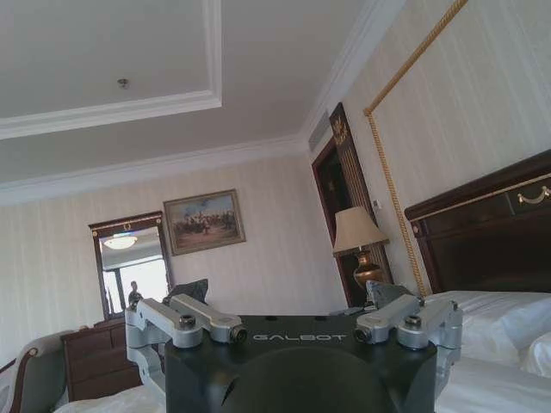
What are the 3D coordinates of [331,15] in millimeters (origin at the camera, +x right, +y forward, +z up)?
(393, 2196, 1276)

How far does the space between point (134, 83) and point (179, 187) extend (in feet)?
4.599

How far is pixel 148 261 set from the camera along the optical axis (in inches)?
139.14

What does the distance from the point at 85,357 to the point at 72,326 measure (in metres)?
0.599

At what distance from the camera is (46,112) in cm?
264.7

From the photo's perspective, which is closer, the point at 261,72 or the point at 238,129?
the point at 261,72

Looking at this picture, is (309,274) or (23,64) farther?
(309,274)

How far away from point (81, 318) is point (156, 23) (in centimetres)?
284.9

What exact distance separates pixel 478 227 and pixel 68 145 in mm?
3213

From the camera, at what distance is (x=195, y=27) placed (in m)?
2.177

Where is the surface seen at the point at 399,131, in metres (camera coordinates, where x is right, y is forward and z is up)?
(0.819, 2.167, 0.503)

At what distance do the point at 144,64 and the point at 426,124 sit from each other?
194.1 cm

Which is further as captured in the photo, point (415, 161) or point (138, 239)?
point (138, 239)

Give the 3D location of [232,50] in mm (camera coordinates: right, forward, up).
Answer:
(-269, 2313, 1096)

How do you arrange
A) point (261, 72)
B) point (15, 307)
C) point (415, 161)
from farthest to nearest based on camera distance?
point (15, 307), point (261, 72), point (415, 161)

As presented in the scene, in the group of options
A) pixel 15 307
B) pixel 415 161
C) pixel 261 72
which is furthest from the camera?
pixel 15 307

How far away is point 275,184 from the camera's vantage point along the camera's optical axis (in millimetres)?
3926

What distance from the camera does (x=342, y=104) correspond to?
290.2 centimetres

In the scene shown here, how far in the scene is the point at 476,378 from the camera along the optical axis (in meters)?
0.719

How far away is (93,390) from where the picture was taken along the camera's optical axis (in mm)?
2819

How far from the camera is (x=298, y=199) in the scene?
3924 millimetres

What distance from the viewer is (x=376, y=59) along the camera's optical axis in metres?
2.264

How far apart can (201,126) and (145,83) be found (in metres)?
0.740
